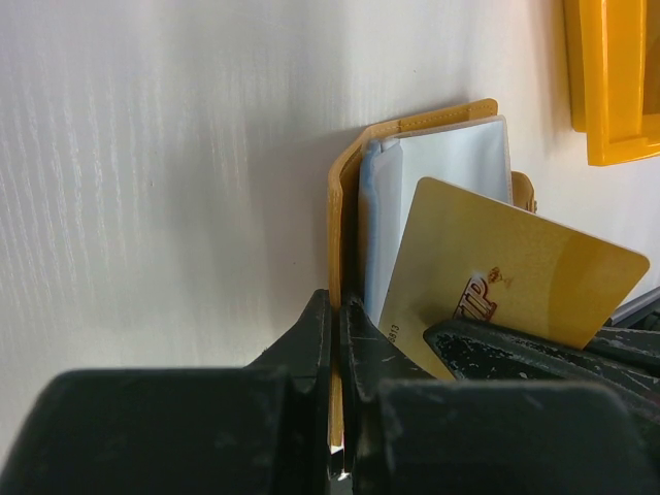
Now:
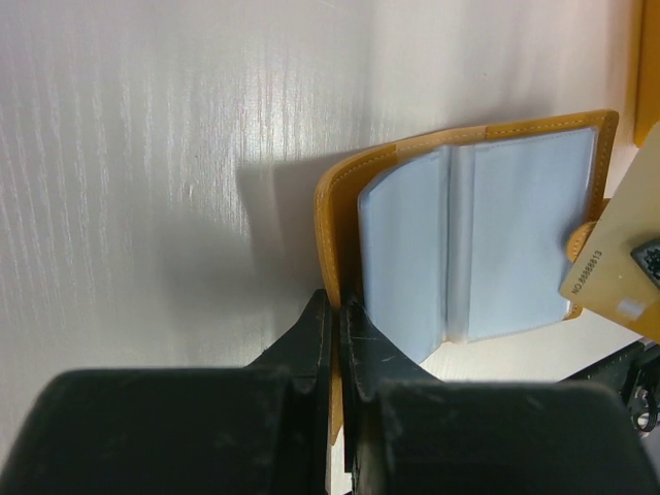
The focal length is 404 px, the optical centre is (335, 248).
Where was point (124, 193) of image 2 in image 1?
[95, 186]
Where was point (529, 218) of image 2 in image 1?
hidden
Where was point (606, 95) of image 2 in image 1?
[538, 85]
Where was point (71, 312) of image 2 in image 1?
[56, 289]
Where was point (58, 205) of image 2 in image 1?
[40, 197]
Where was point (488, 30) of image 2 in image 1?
[413, 33]
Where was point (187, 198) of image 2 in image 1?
[150, 189]
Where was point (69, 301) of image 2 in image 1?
[54, 279]
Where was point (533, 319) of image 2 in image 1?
hidden
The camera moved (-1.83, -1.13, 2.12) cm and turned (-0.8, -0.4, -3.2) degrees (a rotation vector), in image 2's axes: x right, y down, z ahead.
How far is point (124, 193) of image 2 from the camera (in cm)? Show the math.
In image 1: (95, 186)
Lens distortion: small
Corrected for the turn = (95, 186) rotated by (0.8, 0.4, 3.2) degrees = (102, 167)
Disparity in y = 167 - 193 = -26 px
Pixels from centre = 167 - 248 = -81 px
Depth = (focal length × move down - pixels from centre × move ahead) / disparity = (404 × (-1.13) - (-81) × 2.12) / (-26) = (-456.52 - (-171.72)) / (-26) = -284.8 / (-26) = 11.0 cm
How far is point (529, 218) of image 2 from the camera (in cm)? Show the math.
In image 1: hidden, so can't triangulate
Depth ≈ 17.1 cm
